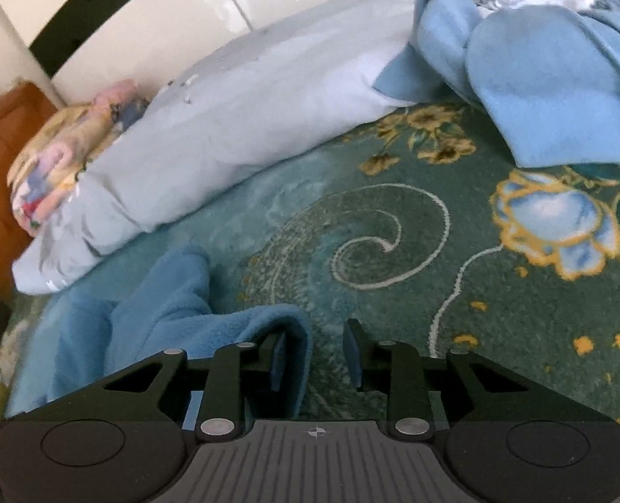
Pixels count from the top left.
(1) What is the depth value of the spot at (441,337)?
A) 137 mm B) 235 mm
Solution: A
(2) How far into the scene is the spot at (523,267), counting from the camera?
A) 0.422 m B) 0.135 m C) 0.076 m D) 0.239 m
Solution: B
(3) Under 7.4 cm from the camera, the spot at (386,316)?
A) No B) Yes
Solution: A
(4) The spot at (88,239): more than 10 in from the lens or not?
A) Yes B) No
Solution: A
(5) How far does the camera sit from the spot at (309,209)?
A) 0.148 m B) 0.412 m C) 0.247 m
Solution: C
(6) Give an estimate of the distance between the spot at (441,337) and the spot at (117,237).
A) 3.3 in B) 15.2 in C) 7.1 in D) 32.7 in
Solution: B
